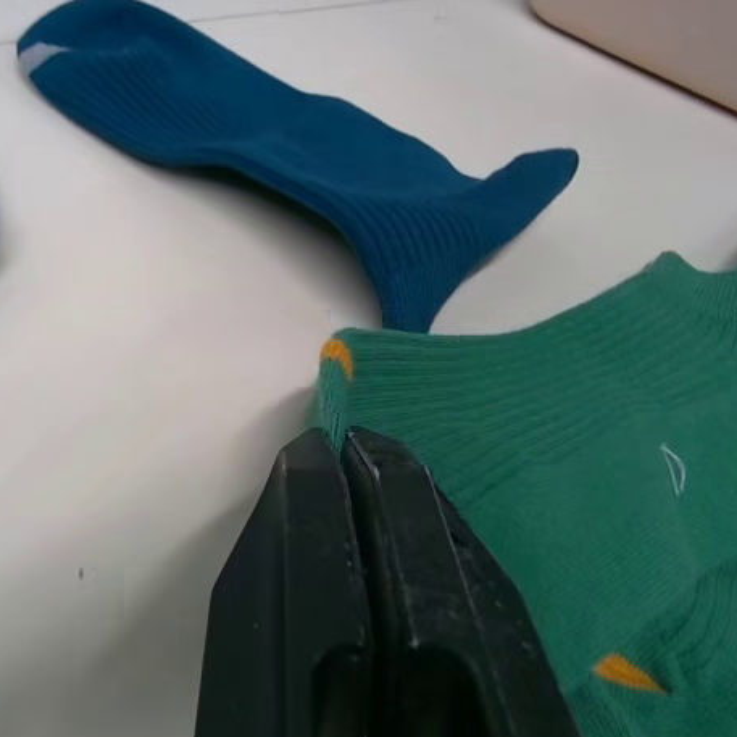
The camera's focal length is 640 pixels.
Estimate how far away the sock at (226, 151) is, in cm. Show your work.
Actual size ≈ 15.7 cm
Endpoints: (36, 86), (500, 245)
Size in pixels = √((500 − 36)² + (245 − 86)²) = 490 px
Depth = focal length × actual size / size in pixels = 640 × 15.7 / 490 = 20.5 cm
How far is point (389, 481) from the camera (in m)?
0.075
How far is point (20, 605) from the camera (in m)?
0.111
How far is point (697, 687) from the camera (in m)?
0.117
